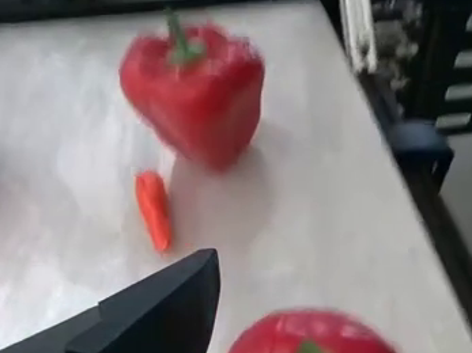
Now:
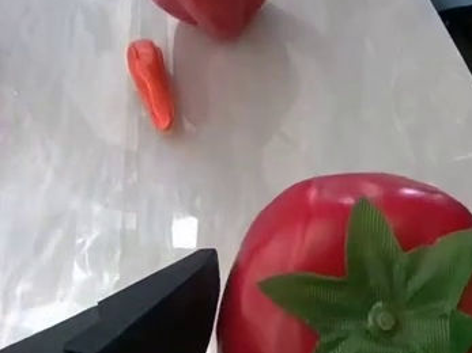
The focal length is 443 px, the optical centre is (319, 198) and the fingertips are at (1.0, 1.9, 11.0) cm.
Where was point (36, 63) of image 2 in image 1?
[58, 181]
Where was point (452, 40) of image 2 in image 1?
[402, 176]
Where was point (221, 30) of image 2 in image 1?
[212, 165]
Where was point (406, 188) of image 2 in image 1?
[346, 325]
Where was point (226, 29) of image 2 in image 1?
[216, 164]
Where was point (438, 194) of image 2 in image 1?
[362, 336]
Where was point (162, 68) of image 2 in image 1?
[163, 196]
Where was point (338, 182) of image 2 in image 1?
[298, 319]
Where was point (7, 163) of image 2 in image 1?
[26, 273]
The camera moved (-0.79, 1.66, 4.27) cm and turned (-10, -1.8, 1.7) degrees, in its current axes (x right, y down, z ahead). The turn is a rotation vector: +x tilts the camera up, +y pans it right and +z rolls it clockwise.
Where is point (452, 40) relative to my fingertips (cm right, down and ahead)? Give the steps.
In image 1: (402, 176)
Lens distortion: small
With the camera's turn undone = (402, 176) rotated by (10, 1.8, -1.7) degrees = (417, 94)
Parallax in y = 94 - 40 = 54 px
Pixels from centre = 94 - 198 = -104 px
Depth = (focal length * move down - pixels from centre * move ahead) / parallax = (443 * 1.66 - (-104) * 4.27) / 54 = (735.38 - (-444.08)) / 54 = 1179.46 / 54 = 21.8 cm
Right of the camera = (x - centre x) * depth / focal length = (452 - 319) * 21.8 / 443 = 6.5 cm
Down from the camera = (y - centre y) * depth / focal length = (40 - 198) * 21.8 / 443 = -7.8 cm
Offset = (right, down, depth) - fingertips = (6.5, -7.8, 21.8) - (1.0, 1.9, 11.0) = (5.5, -9.7, 10.8) cm
Between the fingers? no
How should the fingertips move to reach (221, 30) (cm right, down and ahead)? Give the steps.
In image 1: (212, 165)
Lens distortion: small
With the camera's turn undone = (212, 165) rotated by (10, 1.8, -1.7) degrees = (222, 89)
Parallax in y = 89 - 30 = 59 px
Pixels from centre = 89 - 198 = -109 px
Depth = (focal length * move down - pixels from centre * move ahead) / parallax = (443 * 1.66 - (-109) * 4.27) / 59 = (735.38 - (-465.43)) / 59 = 1200.81 / 59 = 20.4 cm
Right of the camera = (x - centre x) * depth / focal length = (221 - 319) * 20.4 / 443 = -4.5 cm
Down from the camera = (y - centre y) * depth / focal length = (30 - 198) * 20.4 / 443 = -7.7 cm
Offset = (right, down, depth) - fingertips = (-4.5, -7.7, 20.4) - (1.0, 1.9, 11.0) = (-5.5, -9.6, 9.4) cm
Between the fingers? no
